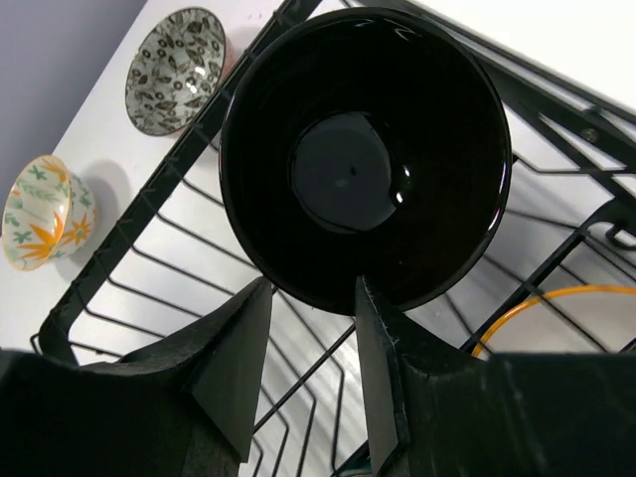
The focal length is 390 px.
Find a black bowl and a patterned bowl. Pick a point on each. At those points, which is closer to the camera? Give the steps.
Black bowl: pixel (365, 139), depth ≈ 17.6 cm
Patterned bowl: pixel (50, 214), depth ≈ 44.7 cm
Depths: 17.6 < 44.7
Answer: black bowl
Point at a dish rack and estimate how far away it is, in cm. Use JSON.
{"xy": [579, 124], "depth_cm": 13.1}
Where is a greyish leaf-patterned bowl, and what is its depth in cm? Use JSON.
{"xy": [184, 57], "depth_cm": 37.4}
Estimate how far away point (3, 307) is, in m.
0.497
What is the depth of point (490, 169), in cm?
14.3
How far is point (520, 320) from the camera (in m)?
0.233
